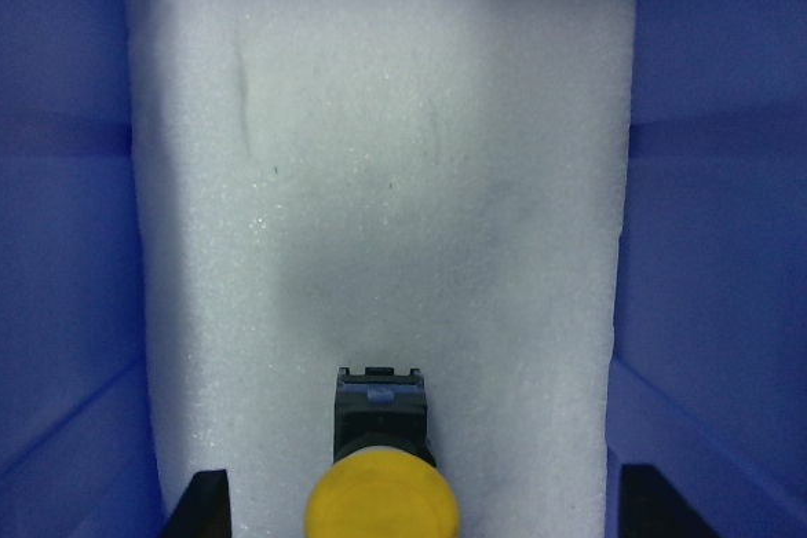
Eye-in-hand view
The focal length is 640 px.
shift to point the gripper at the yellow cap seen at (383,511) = Left by 9 mm, then down by 4 mm
